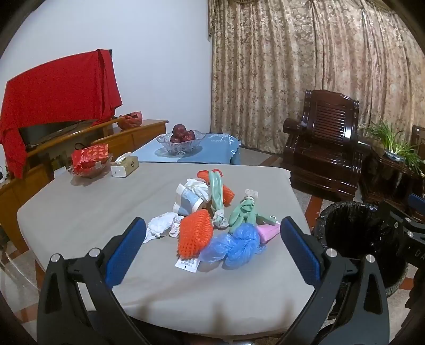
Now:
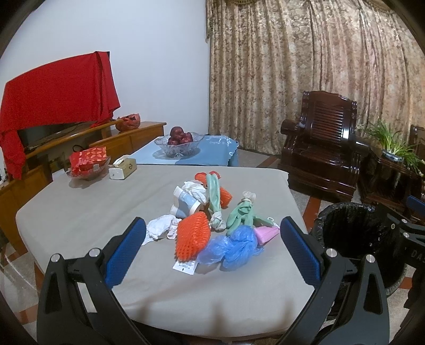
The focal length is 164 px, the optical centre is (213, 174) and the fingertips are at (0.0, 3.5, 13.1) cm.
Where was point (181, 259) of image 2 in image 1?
[183, 256]
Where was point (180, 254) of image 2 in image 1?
[182, 252]
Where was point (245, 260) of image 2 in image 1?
[247, 259]
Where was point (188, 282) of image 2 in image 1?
[189, 280]
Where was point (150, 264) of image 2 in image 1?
[152, 261]
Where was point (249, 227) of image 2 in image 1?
[251, 225]
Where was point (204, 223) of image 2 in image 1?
[206, 221]
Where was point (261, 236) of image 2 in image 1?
[264, 234]
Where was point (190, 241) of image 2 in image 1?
[193, 238]
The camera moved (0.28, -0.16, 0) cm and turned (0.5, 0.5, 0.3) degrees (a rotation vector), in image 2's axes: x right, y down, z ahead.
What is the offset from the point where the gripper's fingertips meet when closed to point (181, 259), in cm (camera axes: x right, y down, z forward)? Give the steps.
Same point in image 1: (183, 256)
Lens distortion: too large to triangulate
Depth by eye ≈ 28.6 cm
Right of the camera ≈ -6.4 cm
Down from the camera ≈ 16.7 cm
From the fingertips = (right, down, depth) - fingertips = (-6.4, 16.7, 28.6) - (0.0, 3.5, 13.1) = (-6.4, 13.2, 15.5) cm
Would the fingertips close on that exact spot? no
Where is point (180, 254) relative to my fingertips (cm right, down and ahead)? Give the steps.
Same point in image 1: (182, 252)
Lens distortion: too large to triangulate
Depth by eye ≈ 28.8 cm
Right of the camera ≈ -6.6 cm
Down from the camera ≈ 15.7 cm
From the fingertips = (right, down, depth) - fingertips = (-6.6, 15.7, 28.8) - (0.0, 3.5, 13.1) = (-6.6, 12.2, 15.7) cm
Would the fingertips close on that exact spot? no
